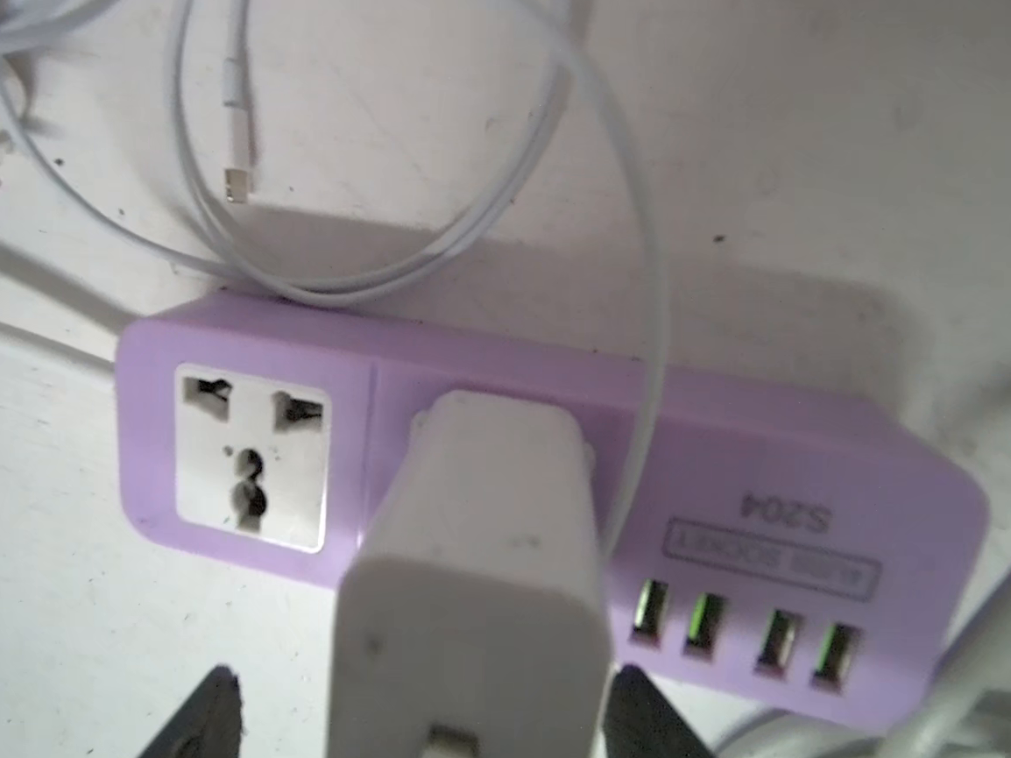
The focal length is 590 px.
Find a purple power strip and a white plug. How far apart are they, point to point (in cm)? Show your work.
Purple power strip: pixel (807, 526), depth ≈ 9.9 cm
White plug: pixel (473, 632), depth ≈ 5.9 cm
Gap in the image plane ≈ 5.9 cm
Depth gap = 9.9 - 5.9 = 4.0 cm
Total distance = √(gap in the image plane² + depth gap²) = √(5.9² + 4.0²) = 7.1 cm
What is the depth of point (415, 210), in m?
0.132
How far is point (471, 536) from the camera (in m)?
0.064
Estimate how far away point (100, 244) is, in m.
0.151
